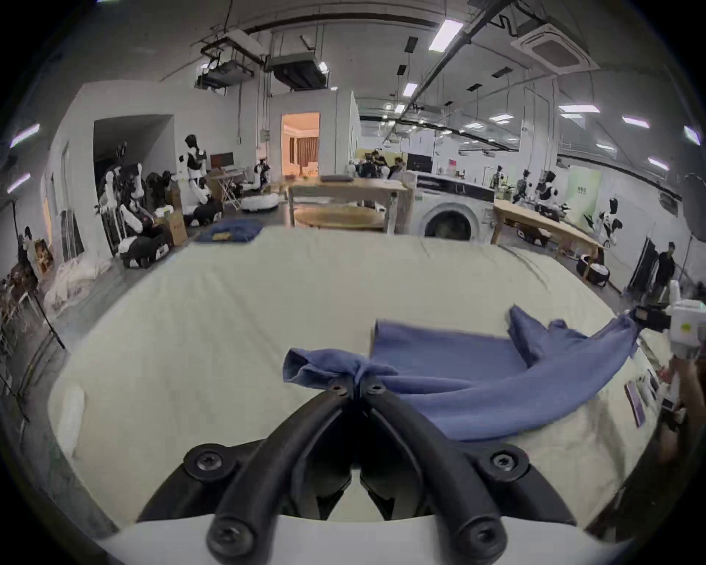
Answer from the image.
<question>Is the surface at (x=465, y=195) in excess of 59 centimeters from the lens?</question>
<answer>yes</answer>
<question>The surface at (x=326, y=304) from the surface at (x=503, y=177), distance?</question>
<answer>717.3 centimeters</answer>
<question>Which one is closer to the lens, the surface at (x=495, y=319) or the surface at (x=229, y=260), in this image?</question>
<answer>the surface at (x=495, y=319)</answer>
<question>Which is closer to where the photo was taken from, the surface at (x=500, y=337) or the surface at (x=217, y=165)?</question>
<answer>the surface at (x=500, y=337)</answer>
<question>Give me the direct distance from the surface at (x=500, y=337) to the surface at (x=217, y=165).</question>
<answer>547.6 centimeters</answer>
